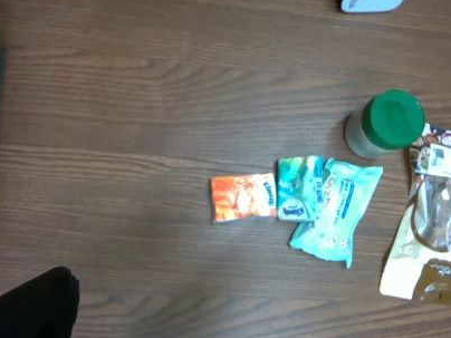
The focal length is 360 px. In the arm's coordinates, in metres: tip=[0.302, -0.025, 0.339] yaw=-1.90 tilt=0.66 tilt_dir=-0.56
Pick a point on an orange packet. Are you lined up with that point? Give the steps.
Orange packet: pixel (242, 193)
Spot straight below the gripper: (218, 240)
Gap right in the picture ≈ 0.025 m
Gap up in the picture ≈ 0.055 m
Picture right, in the arm's axes = (cos(yaw), sin(yaw)) = (cos(-1.90), sin(-1.90)) = (-0.323, -0.946)
Picture up, in the arm's axes = (-sin(yaw), cos(yaw)) = (0.946, -0.323)
Move = gap right × picture right + gap up × picture up = 0.025 × (-0.323, -0.946) + 0.055 × (0.946, -0.323) = (0.044, -0.041) m
Goal = tip + move = (0.302, -0.025) + (0.044, -0.041) = (0.346, -0.066) m
Distance to move = √(0.044² + (-0.041)²) = 0.060 m
Lined up (within 0.02 m)? 0.060 ≥ 0.02, so no
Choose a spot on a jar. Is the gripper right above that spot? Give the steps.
Jar: pixel (384, 126)
Spot straight below the gripper: (218, 240)
Gap right in the picture ≈ 0.173 m
Gap up in the picture ≈ 0.126 m
Picture right, in the arm's axes = (cos(yaw), sin(yaw)) = (cos(-1.90), sin(-1.90)) = (-0.323, -0.946)
Picture up, in the arm's axes = (-sin(yaw), cos(yaw)) = (0.946, -0.323)
Move = gap right × picture right + gap up × picture up = 0.173 × (-0.323, -0.946) + 0.126 × (0.946, -0.323) = (0.063, -0.204) m
Goal = tip + move = (0.302, -0.025) + (0.063, -0.204) = (0.365, -0.229) m
Distance to move = √(0.063² + (-0.204)²) = 0.214 m
Lined up (within 0.02 m)? 0.214 ≥ 0.02, so no
